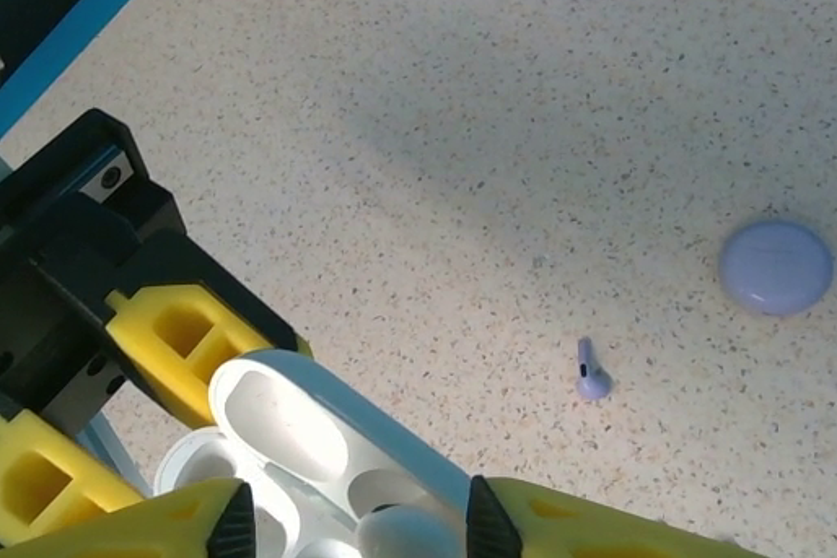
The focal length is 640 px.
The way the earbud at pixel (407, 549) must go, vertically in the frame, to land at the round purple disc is up.
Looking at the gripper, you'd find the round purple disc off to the right in this shot.
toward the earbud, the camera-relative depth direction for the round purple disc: closer
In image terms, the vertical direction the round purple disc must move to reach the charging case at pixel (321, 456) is down.
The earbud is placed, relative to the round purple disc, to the left in this shot.
